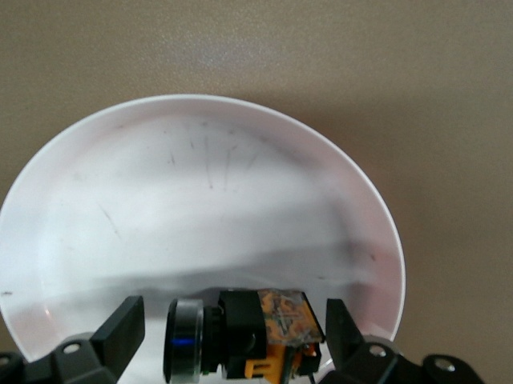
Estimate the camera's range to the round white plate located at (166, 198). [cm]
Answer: I'd estimate 14.4 cm.
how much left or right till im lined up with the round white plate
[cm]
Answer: Roughly 3.2 cm left.
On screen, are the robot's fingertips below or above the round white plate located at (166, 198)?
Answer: The robot's fingertips appear below the round white plate located at (166, 198) in the photo.
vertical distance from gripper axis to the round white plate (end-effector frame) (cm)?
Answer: Offset is 6.0 cm up.
